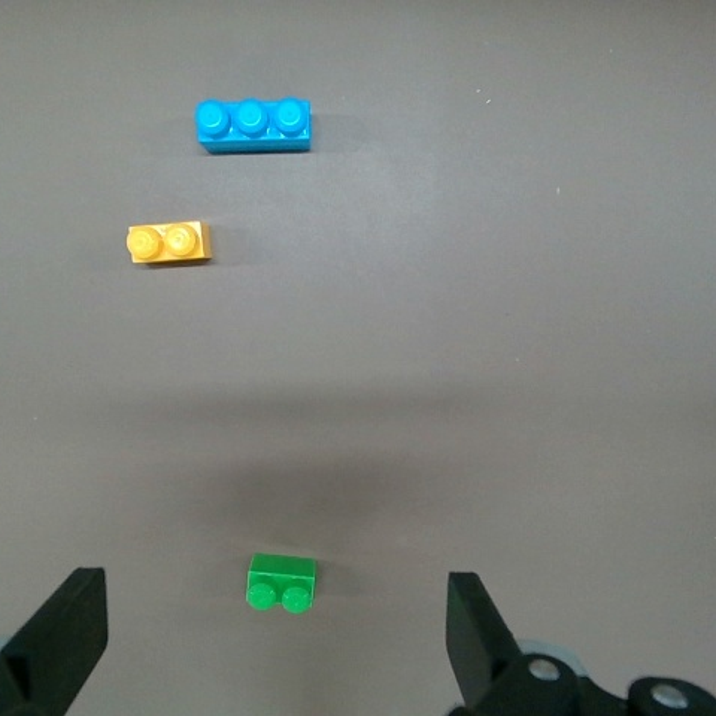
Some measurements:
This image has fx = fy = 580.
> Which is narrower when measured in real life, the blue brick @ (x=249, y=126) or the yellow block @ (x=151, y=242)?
The yellow block
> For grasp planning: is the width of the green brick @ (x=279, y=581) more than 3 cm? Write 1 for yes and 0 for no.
1
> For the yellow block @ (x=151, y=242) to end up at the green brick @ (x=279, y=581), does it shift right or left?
Right
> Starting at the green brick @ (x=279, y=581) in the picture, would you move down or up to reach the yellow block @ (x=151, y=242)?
Up
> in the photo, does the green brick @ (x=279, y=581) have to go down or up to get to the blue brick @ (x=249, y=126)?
Up
